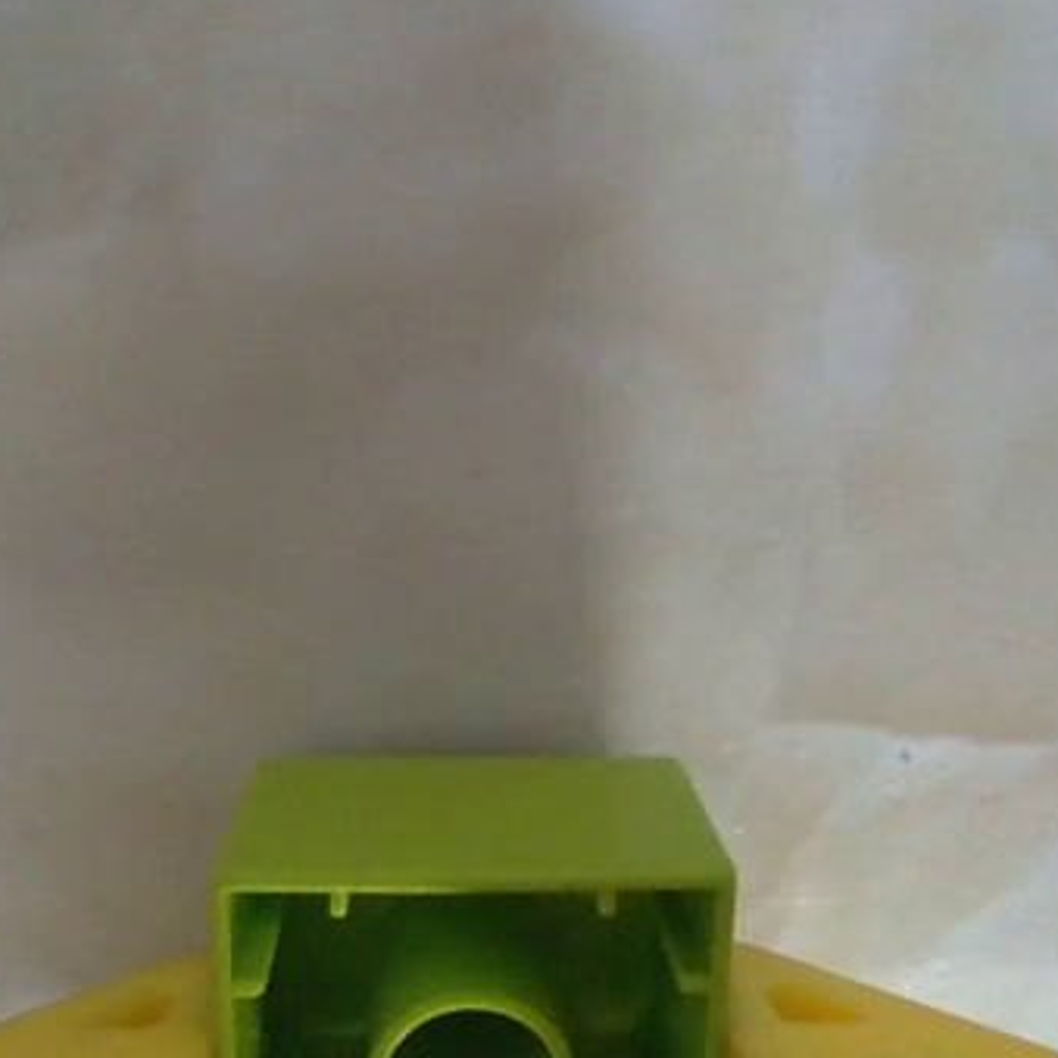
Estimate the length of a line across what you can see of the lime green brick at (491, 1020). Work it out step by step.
True span ≈ 3.1 cm
Endpoints: (220, 1020), (725, 1020)
Apparent span = 725 - 220 = 505 px
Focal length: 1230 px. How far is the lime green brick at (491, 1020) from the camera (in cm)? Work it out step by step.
Depth = focal length × true span / apparent span = 1230 × 3.1 / 505 = 7.6 cm
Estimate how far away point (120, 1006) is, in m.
0.080
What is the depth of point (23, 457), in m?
0.090
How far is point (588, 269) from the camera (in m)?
0.088
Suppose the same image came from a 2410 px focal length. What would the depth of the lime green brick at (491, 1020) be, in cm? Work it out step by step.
Depth = focal length × true span / apparent span = 2410 × 3.1 / 505 = 14.8 cm
